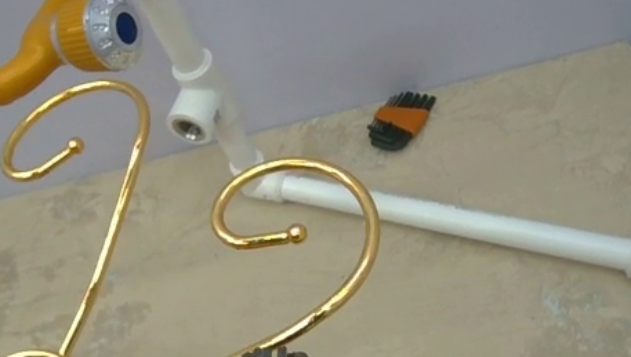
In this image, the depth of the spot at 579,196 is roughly five hundred twenty-eight millimetres.
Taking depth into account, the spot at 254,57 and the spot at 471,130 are two hundred nineteen millimetres apart.
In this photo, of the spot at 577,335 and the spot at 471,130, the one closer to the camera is the spot at 577,335.
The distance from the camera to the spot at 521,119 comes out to five hundred eighty-eight millimetres.
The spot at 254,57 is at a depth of five hundred eighty-one millimetres.
